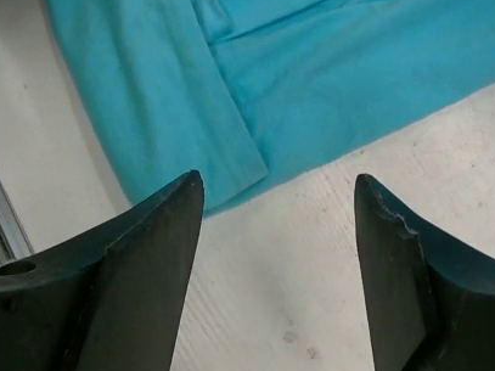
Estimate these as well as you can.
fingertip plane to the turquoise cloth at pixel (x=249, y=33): 15.0 centimetres.
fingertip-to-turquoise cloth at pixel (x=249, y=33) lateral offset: Left 2.4 centimetres.
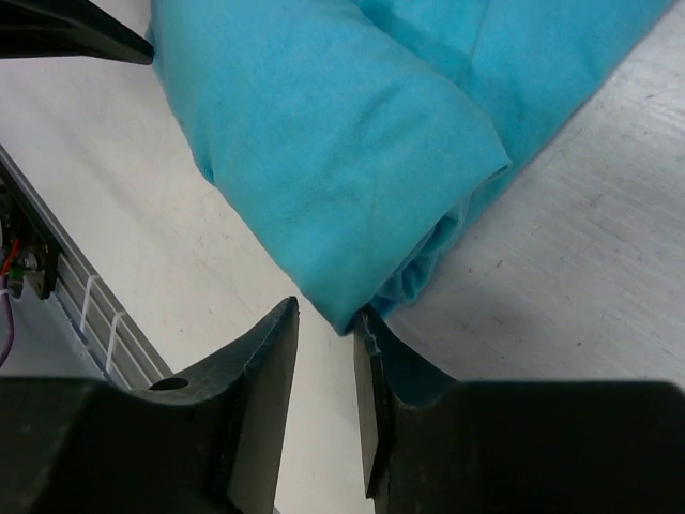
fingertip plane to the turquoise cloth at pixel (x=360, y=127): 2.5 centimetres.
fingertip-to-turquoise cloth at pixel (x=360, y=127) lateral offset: Right 1.1 centimetres.
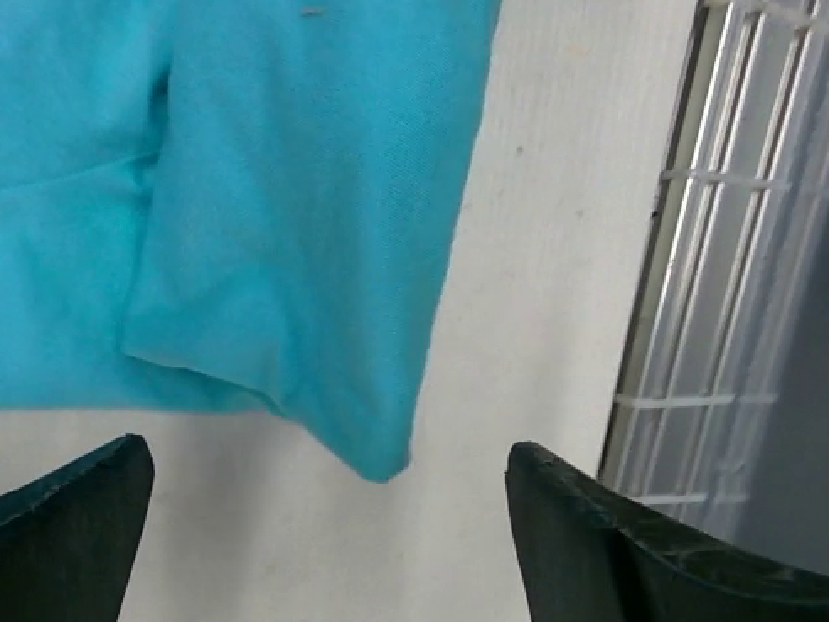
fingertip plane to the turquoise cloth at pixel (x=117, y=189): 7.8 centimetres.
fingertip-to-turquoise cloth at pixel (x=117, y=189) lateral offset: Left 6.1 centimetres.
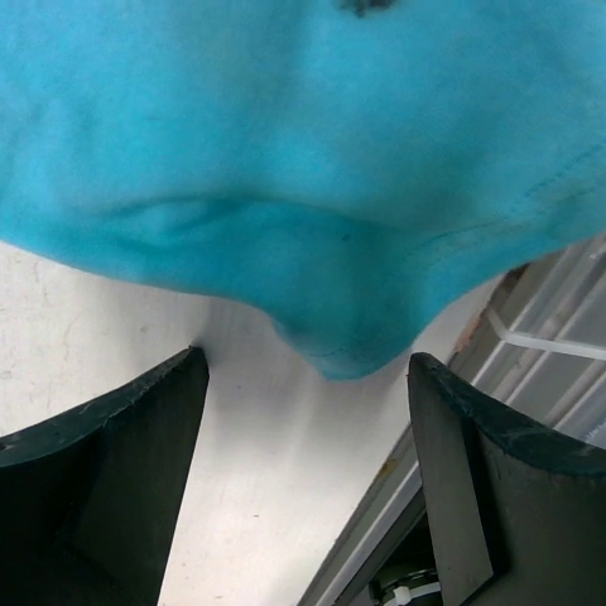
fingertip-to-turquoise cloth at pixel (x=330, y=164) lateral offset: Right 0.7 centimetres.
